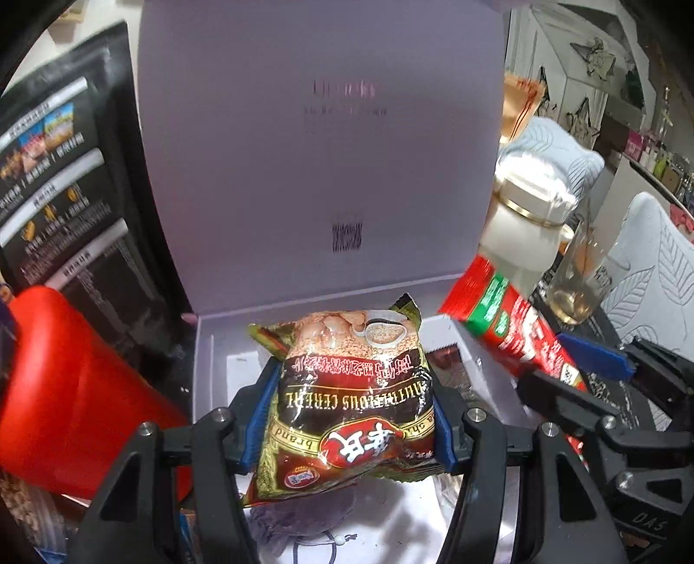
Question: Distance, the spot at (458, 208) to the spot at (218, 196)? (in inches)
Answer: 6.0

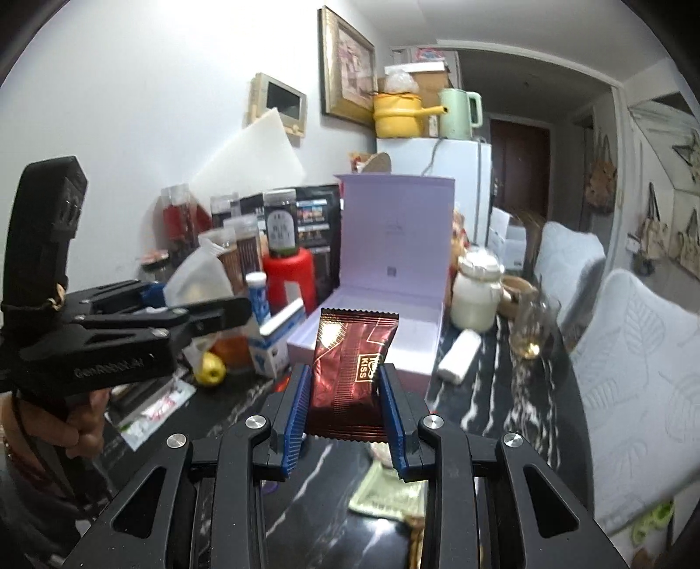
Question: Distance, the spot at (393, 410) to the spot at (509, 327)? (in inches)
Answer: 21.1

